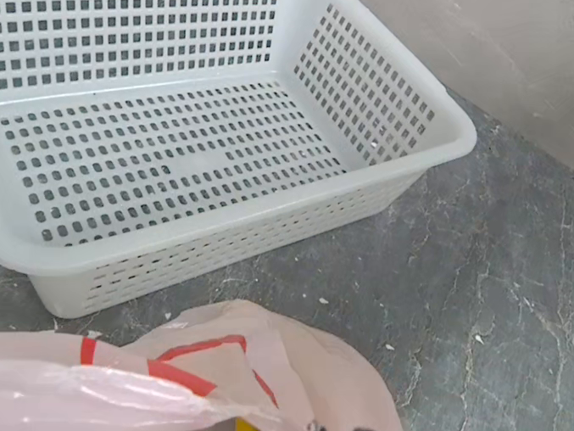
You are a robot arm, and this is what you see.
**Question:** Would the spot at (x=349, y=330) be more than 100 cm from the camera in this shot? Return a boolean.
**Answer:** false

